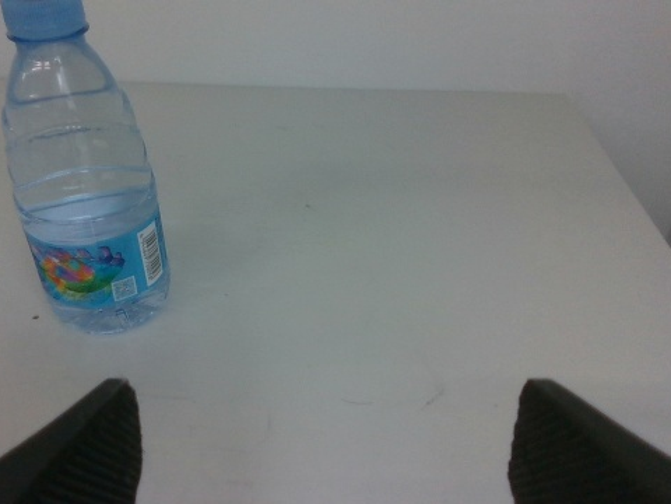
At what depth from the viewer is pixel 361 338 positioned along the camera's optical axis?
1.109ft

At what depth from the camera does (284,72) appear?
2.025 feet

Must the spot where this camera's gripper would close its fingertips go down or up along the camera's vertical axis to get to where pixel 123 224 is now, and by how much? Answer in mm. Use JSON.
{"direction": "up", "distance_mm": 44}

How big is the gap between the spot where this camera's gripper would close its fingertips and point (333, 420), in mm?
180

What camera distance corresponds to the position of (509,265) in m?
0.40

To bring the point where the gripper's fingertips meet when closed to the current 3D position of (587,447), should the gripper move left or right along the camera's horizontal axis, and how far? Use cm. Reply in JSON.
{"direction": "right", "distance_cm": 3.7}

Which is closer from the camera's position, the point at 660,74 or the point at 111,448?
the point at 111,448

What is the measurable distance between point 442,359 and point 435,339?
0.047 feet

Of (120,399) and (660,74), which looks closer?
(120,399)

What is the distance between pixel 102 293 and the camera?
0.31 metres

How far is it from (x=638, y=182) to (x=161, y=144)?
0.49m

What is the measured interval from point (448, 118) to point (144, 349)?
0.36 m

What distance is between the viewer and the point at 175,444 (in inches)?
10.94

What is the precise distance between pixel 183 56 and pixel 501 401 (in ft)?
1.50

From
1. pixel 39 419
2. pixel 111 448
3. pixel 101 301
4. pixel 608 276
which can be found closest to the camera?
pixel 111 448

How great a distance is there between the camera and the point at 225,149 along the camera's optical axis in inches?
20.08

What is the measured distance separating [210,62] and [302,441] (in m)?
0.44

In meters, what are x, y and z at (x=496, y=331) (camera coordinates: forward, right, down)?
(0.348, 0.087, 0.043)

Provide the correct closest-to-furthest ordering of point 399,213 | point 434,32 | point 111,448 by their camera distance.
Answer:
point 111,448 < point 399,213 < point 434,32

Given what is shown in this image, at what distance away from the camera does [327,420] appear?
0.29 m

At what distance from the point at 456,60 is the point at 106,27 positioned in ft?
1.09

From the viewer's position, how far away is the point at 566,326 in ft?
1.16

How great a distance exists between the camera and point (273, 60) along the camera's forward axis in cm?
61.1

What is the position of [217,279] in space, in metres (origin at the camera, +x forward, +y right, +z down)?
(0.374, -0.070, 0.016)

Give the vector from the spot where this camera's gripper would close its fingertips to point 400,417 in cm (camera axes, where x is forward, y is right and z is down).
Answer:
(17.7, 3.1, 4.5)

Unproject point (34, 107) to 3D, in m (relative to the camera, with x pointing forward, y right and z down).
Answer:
(0.256, -0.125, -0.060)

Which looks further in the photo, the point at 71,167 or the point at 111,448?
the point at 71,167
